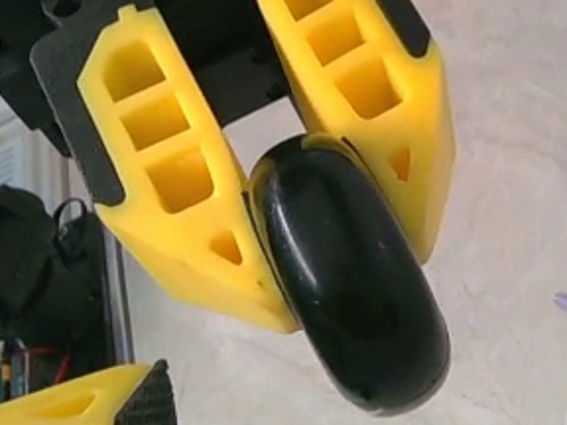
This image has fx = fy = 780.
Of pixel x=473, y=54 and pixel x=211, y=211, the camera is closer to pixel x=211, y=211.
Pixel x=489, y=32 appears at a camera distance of 0.629 m.
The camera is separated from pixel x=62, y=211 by 0.693 m.
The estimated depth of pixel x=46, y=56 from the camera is 0.148 m.
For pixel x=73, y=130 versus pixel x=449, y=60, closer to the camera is pixel x=73, y=130.
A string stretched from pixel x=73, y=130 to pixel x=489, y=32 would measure 0.549 m.
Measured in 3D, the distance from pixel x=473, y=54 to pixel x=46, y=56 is 0.529 m.
